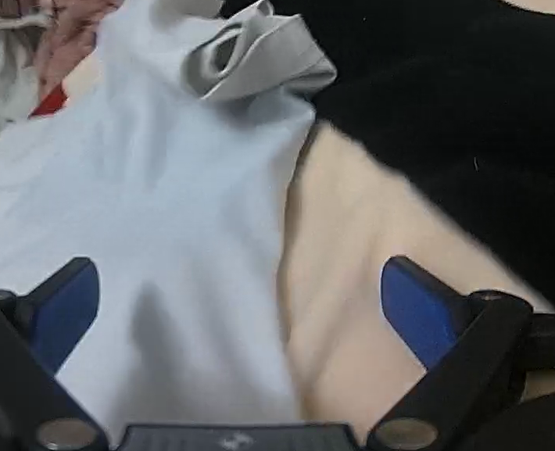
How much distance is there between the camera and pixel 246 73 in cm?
19.9

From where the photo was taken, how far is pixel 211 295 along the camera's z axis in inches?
7.26

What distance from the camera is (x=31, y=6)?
0.86 metres

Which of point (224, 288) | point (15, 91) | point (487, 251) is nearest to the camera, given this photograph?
point (487, 251)

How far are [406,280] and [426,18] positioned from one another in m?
0.12

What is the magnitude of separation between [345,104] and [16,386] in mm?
163

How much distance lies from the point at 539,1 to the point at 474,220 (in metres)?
0.09

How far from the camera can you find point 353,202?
181 millimetres

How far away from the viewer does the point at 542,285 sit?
5.00 inches

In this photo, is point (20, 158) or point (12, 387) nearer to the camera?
point (12, 387)

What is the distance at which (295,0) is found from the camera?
0.26 metres

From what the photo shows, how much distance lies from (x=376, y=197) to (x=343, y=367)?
5.6 cm

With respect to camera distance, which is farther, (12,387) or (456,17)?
(456,17)

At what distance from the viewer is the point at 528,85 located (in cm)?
16.0

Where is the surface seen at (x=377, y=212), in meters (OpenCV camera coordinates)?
(0.030, -0.004, 0.173)

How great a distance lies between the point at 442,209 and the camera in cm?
15.9

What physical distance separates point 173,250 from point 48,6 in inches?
32.86

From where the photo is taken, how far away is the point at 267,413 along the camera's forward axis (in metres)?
0.15

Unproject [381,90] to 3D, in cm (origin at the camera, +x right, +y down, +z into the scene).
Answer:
(3.7, -4.7, 19.8)

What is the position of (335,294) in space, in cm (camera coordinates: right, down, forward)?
(1.6, 2.0, 16.3)

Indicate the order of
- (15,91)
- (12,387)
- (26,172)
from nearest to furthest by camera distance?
(12,387)
(26,172)
(15,91)

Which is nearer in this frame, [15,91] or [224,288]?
[224,288]

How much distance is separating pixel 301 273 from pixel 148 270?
60 millimetres
